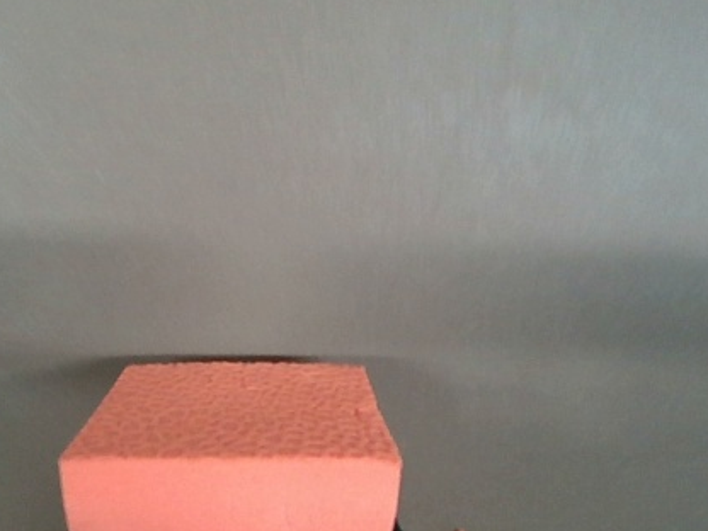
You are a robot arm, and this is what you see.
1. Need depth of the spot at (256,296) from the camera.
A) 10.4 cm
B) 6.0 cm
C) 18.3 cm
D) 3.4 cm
C
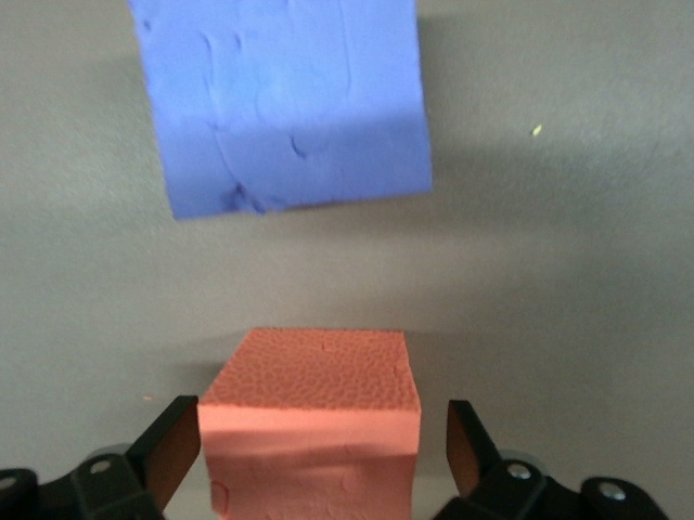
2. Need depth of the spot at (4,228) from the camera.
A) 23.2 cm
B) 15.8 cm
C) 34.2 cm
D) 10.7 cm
B
